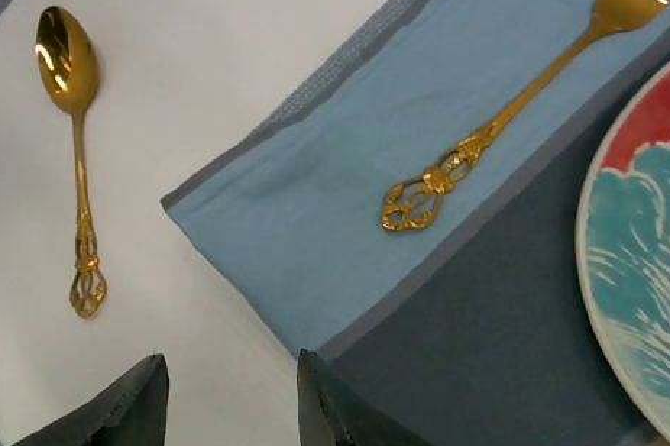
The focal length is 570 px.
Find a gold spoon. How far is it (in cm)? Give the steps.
Pixel: (67, 60)
Opposite edges: (60, 8), (100, 303)
Size in pixels = sqrt((100 - 60)^2 + (303 - 8)^2) = 298 px
True size ≈ 19.0 cm
Distance = focal length * true size / size in pixels = 570 * 19.0 / 298 = 36.3 cm
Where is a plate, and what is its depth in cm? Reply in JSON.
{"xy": [646, 202], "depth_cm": 23.0}
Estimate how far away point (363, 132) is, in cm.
28.6
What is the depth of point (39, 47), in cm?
36.6
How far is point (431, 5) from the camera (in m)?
0.292
